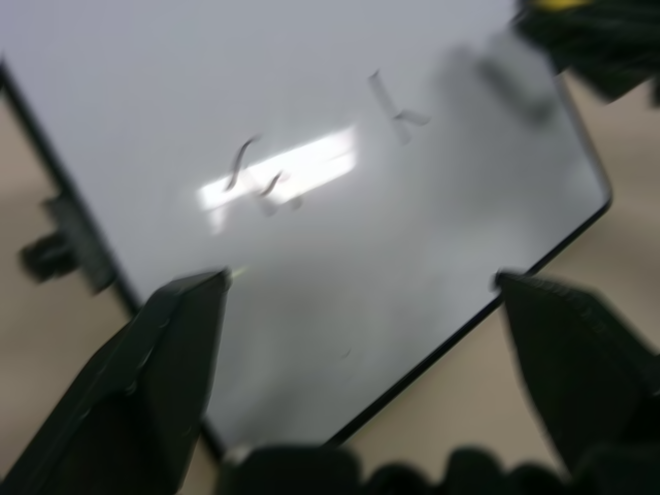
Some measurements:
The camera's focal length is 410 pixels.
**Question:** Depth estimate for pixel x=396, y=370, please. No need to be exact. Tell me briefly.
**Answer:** The scene depth at pixel x=396, y=370 is 171 mm.

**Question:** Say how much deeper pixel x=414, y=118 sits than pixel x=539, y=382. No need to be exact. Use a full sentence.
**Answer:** In this image, pixel x=414, y=118 is behind pixel x=539, y=382 by roughly 115 mm.

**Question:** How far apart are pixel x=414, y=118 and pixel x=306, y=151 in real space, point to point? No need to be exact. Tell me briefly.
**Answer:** Going straight from pixel x=414, y=118 to pixel x=306, y=151 covers 61 mm.

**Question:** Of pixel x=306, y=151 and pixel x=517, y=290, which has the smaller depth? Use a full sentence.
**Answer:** Of pixel x=306, y=151 and pixel x=517, y=290, the lower depth value goes to pixel x=517, y=290.

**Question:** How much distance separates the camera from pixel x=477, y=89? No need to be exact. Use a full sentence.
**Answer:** Relative to the camera, pixel x=477, y=89 sits at a depth of 216 mm.

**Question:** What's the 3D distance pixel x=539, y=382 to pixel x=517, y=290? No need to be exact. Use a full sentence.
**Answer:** In the real scene, pixel x=539, y=382 and pixel x=517, y=290 are separated by 22 mm, point to point.

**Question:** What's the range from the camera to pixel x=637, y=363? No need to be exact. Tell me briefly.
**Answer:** The depth of pixel x=637, y=363 is 61 mm.

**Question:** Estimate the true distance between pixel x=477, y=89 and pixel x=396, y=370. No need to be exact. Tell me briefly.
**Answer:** Pixel x=477, y=89 and pixel x=396, y=370 sit about 153 mm from each other.

